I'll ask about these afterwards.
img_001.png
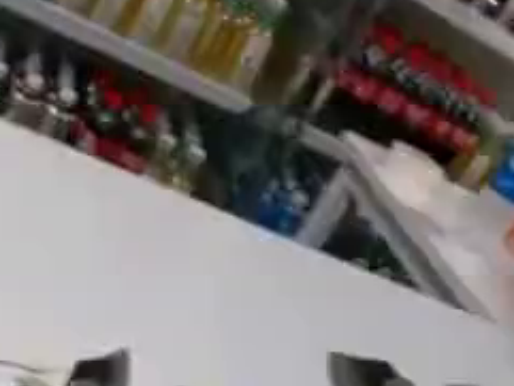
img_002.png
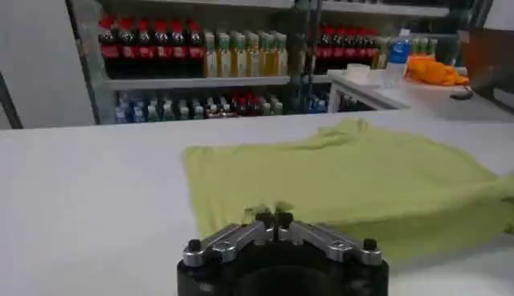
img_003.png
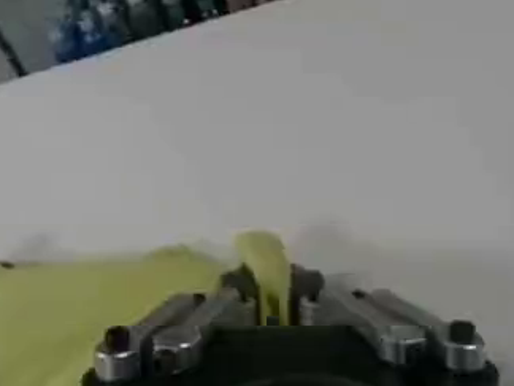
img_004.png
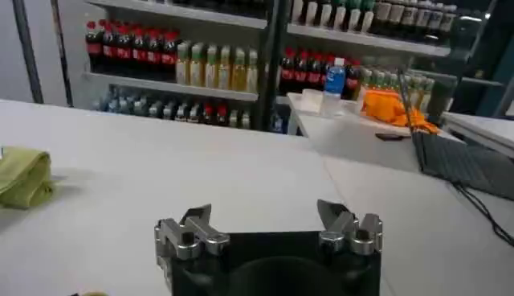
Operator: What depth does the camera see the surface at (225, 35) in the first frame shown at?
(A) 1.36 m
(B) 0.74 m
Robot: A
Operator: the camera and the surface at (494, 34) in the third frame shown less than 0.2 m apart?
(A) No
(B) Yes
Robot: A
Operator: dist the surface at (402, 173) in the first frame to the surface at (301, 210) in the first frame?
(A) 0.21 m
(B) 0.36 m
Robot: B
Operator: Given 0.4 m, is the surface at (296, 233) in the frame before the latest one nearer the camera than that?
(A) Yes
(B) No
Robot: A
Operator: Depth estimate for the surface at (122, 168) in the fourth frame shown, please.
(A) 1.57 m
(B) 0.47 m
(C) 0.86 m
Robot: B
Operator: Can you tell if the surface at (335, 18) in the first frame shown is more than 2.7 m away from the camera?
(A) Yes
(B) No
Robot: B
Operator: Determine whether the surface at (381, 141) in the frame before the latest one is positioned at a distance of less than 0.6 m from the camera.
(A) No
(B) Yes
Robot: B
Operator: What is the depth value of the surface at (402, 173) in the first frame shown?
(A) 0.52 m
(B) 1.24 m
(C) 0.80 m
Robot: B
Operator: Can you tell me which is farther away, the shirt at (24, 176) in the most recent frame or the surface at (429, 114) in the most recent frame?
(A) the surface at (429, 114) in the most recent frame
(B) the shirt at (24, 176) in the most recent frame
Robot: A
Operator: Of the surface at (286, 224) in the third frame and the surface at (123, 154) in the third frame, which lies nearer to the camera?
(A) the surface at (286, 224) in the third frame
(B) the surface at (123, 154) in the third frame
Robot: A
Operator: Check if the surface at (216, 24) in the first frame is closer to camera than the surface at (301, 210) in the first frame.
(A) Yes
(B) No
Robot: A
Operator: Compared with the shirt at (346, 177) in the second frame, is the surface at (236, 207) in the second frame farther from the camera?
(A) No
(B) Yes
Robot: A
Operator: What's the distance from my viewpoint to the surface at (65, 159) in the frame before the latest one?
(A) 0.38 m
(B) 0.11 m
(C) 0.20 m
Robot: A
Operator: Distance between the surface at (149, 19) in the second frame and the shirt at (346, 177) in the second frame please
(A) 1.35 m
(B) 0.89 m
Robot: A
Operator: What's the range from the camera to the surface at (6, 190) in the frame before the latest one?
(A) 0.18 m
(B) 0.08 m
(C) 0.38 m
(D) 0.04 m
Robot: C
